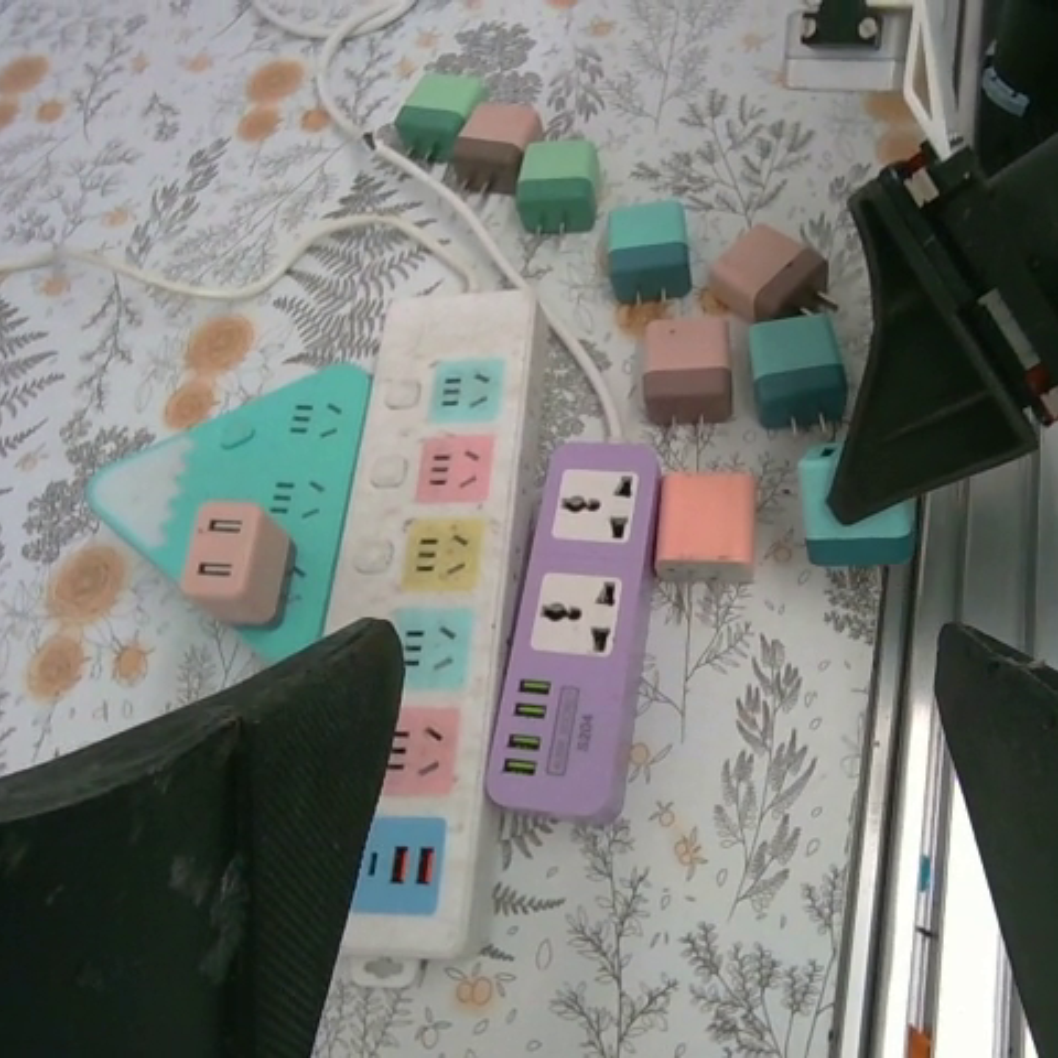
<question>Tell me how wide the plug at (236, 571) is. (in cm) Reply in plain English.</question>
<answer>Width-wise, the plug at (236, 571) comes in at 3.9 centimetres.</answer>
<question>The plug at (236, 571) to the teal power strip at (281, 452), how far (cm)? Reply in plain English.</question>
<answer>A straight line from the plug at (236, 571) to the teal power strip at (281, 452) would be 8.9 centimetres long.</answer>
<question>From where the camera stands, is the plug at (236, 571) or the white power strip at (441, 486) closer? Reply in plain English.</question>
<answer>Out of the plug at (236, 571) and the white power strip at (441, 486), closest to the camera is the plug.</answer>
